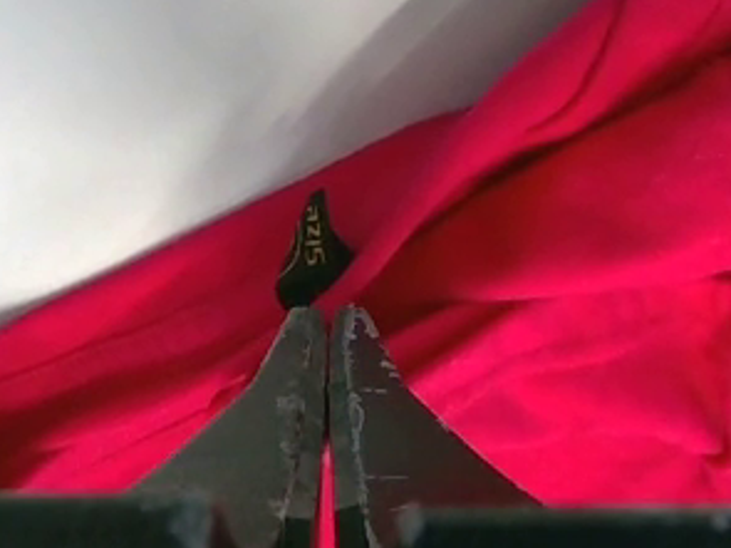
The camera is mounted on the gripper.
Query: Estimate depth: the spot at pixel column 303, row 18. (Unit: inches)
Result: 6.3 in or so.
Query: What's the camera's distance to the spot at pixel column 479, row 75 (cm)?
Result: 18.2 cm.
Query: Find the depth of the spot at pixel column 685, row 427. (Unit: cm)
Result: About 25.6 cm from the camera.
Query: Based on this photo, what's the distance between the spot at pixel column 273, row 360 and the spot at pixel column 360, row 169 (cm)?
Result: About 7.2 cm apart.
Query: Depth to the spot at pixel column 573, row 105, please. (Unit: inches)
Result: The camera is 6.4 in from the spot at pixel column 573, row 105.
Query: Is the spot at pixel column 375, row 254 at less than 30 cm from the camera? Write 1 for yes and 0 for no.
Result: 1
